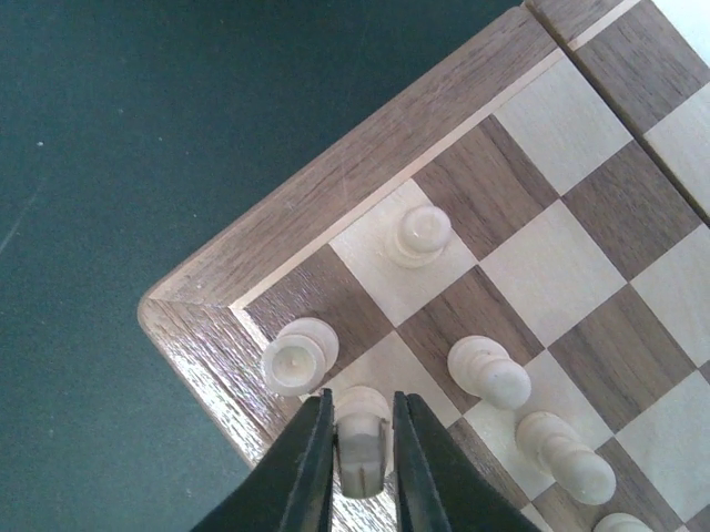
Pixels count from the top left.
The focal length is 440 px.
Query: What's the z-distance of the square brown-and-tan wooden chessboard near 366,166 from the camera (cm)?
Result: Roughly 12 centimetres from the viewpoint.
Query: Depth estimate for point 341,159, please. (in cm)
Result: 12 centimetres, roughly.
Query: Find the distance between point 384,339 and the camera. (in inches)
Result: It's roughly 5 inches from the lens.
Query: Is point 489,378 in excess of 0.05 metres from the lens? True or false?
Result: true
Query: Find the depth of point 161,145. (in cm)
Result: I'd estimate 15 centimetres.
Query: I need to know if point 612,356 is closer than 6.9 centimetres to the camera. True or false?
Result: false
